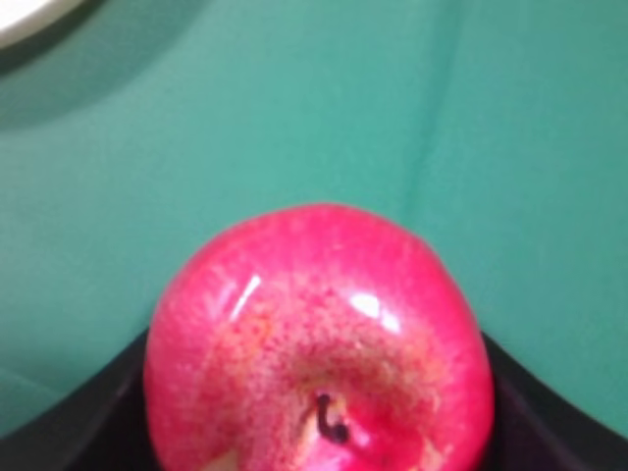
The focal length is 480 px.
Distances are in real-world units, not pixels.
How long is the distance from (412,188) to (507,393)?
0.081 metres

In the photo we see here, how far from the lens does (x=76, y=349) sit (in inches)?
6.04

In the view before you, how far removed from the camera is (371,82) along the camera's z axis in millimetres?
160

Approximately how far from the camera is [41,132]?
159 millimetres

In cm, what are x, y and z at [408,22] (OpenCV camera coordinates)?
(3.2, -6.8, 16.2)

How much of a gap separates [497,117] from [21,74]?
15.7 cm

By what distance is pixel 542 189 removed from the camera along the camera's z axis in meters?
0.158

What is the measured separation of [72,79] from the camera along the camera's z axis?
160mm

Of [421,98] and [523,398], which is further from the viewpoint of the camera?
[421,98]

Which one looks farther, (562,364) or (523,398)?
(562,364)

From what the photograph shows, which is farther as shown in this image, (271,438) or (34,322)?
(34,322)

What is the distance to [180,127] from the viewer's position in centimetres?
15.9

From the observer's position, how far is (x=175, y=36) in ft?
0.529

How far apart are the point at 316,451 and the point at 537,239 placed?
0.356 ft

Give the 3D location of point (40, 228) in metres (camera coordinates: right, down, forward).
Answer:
(-0.087, 0.000, 0.156)

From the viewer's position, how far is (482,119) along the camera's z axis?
159 millimetres

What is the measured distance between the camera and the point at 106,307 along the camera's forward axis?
0.154 meters

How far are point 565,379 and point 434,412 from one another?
3.65 inches

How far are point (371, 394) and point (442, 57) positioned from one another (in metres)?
0.120

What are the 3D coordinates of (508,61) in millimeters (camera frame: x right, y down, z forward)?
(65, -55, 161)

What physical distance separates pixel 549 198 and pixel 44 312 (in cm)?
16.5
